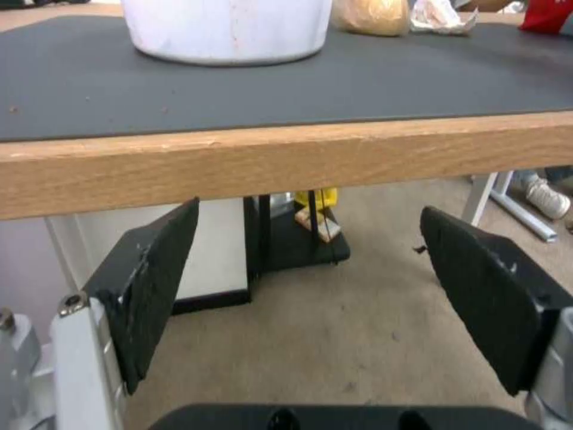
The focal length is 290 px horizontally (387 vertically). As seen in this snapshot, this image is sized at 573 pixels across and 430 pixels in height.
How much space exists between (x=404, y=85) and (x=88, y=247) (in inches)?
36.78

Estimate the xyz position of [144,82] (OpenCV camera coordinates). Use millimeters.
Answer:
(-93, -66, 189)

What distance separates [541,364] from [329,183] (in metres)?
0.099

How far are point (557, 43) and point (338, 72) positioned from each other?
36.5cm

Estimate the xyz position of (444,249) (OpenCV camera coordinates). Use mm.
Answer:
(59, 9, 107)

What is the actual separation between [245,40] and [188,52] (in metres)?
0.043

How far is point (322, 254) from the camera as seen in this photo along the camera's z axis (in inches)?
48.37

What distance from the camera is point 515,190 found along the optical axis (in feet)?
5.708

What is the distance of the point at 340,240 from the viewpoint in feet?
4.253

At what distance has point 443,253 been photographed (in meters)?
0.108

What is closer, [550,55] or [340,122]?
[340,122]

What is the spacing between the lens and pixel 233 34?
8.21 inches

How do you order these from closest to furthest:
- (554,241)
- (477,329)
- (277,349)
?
(477,329) → (277,349) → (554,241)

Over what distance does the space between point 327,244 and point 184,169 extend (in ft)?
3.827

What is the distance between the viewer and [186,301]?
40.86 inches

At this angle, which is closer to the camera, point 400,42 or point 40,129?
point 40,129

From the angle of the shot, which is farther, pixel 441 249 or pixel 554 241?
pixel 554 241

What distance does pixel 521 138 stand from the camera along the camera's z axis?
6.54 inches

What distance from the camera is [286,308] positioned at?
1073 millimetres

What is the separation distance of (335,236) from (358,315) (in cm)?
32.8

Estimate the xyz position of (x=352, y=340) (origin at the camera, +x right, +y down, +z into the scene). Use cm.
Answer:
(22.8, 31.7, 98.9)

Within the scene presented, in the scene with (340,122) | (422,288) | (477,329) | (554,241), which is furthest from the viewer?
(554,241)

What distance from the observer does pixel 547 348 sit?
7.3cm
